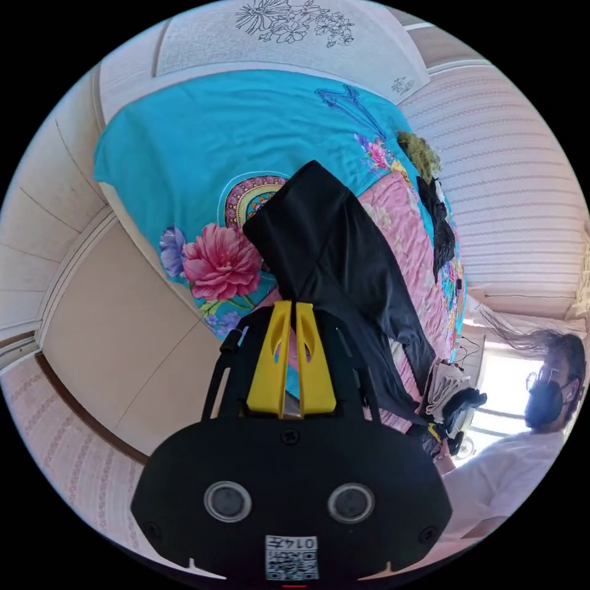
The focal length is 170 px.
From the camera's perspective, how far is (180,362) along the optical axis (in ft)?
2.300

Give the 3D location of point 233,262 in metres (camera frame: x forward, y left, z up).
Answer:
(0.274, 0.107, 0.063)

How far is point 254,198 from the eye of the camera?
0.911 feet

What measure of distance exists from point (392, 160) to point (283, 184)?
668mm

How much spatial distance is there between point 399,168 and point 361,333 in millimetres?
811

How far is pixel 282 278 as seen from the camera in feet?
0.974

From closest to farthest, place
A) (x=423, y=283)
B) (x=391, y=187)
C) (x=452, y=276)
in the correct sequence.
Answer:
(x=391, y=187) < (x=423, y=283) < (x=452, y=276)

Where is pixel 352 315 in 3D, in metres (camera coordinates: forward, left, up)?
(0.381, -0.124, -0.034)

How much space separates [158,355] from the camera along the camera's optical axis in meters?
0.641

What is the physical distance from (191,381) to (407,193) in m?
1.370

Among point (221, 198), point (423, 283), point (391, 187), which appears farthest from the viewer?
point (423, 283)

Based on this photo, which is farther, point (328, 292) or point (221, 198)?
point (328, 292)

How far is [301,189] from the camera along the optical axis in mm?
300

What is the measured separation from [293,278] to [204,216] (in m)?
0.187

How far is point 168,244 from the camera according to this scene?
23.0cm

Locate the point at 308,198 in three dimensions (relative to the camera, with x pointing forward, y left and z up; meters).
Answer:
(0.310, -0.021, 0.202)

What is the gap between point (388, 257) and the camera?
1.473 feet

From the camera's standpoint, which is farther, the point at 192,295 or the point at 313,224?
the point at 313,224

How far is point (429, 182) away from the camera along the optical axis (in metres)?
0.804

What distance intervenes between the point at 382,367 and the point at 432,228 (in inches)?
34.84

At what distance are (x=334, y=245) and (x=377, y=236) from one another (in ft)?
0.545

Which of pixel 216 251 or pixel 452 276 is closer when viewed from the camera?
pixel 216 251

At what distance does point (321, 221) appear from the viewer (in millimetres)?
333
